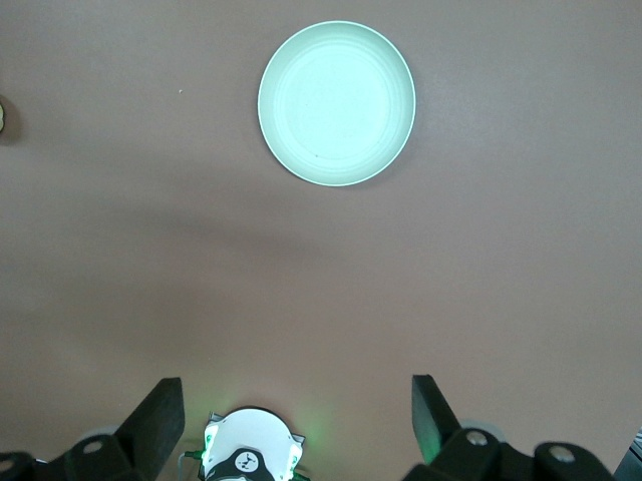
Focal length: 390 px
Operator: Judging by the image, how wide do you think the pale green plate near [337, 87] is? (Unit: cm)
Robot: 22.7
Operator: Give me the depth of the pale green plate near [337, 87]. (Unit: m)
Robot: 0.564
